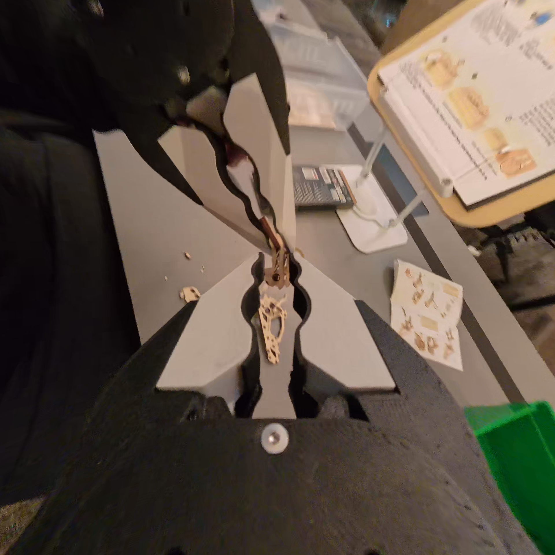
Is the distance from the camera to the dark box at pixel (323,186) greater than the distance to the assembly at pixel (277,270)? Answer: Yes
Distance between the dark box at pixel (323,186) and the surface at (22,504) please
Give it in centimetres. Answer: 111.9 cm
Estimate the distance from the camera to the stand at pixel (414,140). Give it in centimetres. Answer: 34.8 cm
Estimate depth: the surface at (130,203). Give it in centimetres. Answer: 34.4 cm
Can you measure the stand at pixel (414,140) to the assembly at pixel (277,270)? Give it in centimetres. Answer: 34.9 cm
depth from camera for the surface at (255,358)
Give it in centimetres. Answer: 7.3 cm
